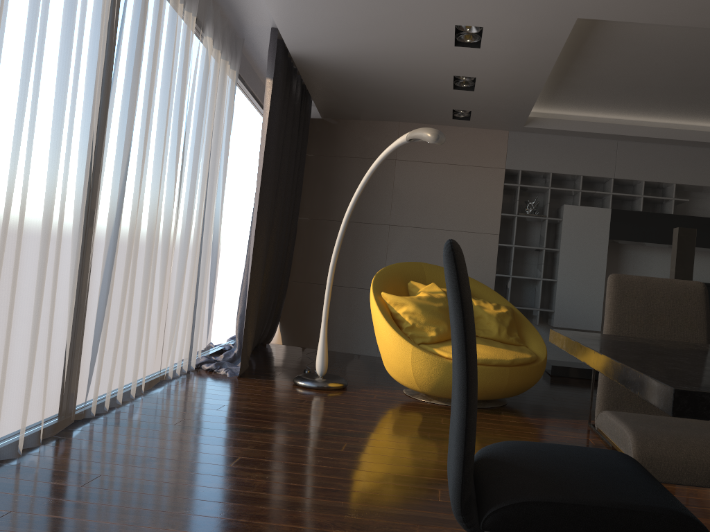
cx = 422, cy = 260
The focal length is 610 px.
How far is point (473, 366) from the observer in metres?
1.19

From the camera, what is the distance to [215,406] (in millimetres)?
3620

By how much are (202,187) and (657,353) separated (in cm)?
376

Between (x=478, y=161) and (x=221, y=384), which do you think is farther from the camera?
(x=478, y=161)

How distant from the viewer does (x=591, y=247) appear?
250 inches

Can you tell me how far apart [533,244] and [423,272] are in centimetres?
207

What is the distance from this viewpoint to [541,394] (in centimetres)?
508

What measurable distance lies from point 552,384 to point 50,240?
171 inches

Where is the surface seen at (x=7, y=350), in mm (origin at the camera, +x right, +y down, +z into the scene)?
(-1567, 344, 2303)

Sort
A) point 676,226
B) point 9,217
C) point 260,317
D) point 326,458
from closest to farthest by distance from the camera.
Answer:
point 9,217, point 326,458, point 260,317, point 676,226

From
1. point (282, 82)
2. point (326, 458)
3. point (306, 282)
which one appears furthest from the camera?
point (306, 282)

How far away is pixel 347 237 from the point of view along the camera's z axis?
21.4 ft

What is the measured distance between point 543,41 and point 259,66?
2.86 m

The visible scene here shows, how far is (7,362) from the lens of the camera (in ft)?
7.85

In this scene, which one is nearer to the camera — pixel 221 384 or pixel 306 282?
pixel 221 384

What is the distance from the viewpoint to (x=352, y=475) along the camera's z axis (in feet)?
8.63

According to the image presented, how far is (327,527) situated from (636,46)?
3.86 metres

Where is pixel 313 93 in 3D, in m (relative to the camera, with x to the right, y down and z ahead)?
(-1.02, -1.56, 5.74)

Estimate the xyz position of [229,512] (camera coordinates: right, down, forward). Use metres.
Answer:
(-0.67, 0.88, 2.13)

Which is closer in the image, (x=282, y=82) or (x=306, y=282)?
(x=282, y=82)

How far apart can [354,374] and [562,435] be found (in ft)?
6.74

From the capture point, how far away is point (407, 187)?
6.44 m

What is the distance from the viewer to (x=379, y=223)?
646cm
